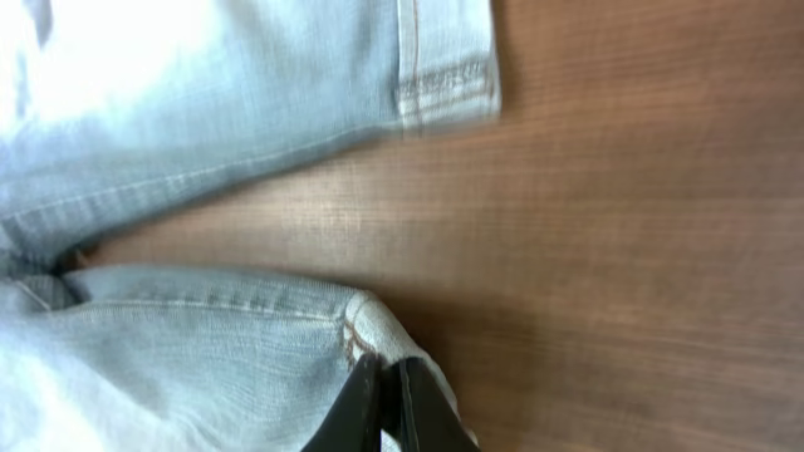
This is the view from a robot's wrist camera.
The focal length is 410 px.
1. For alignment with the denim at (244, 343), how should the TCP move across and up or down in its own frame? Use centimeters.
left: 6.2 cm, down: 4.1 cm
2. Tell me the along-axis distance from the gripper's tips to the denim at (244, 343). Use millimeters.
57 mm
